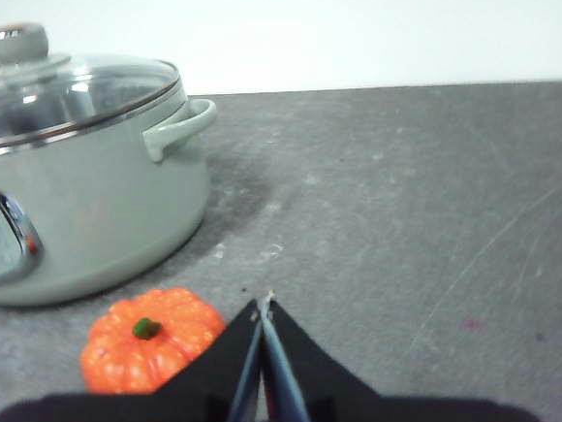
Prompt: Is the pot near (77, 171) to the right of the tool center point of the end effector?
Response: no

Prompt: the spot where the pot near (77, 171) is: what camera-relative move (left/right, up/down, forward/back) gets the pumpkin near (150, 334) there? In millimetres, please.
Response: 63 mm left, 94 mm up, 57 mm forward

